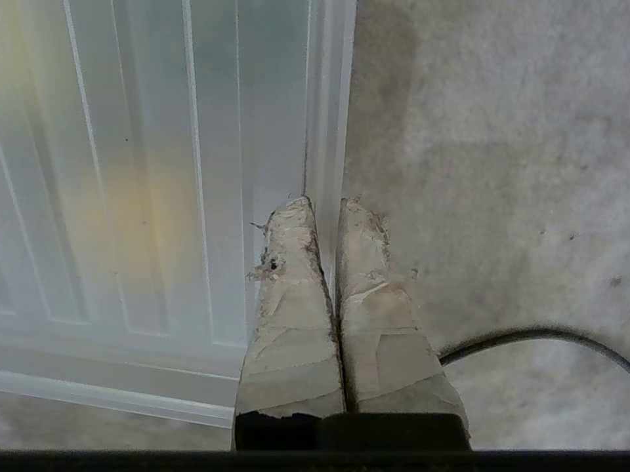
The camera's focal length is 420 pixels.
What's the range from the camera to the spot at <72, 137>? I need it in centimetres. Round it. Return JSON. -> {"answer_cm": 20}
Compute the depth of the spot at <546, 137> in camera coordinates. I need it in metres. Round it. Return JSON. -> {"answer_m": 0.23}
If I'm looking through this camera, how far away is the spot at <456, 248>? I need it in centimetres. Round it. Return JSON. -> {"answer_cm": 25}
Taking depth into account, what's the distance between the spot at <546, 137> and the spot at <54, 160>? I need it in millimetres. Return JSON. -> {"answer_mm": 254}
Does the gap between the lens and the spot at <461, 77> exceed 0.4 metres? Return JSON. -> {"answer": false}
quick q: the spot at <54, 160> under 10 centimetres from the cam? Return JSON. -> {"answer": false}
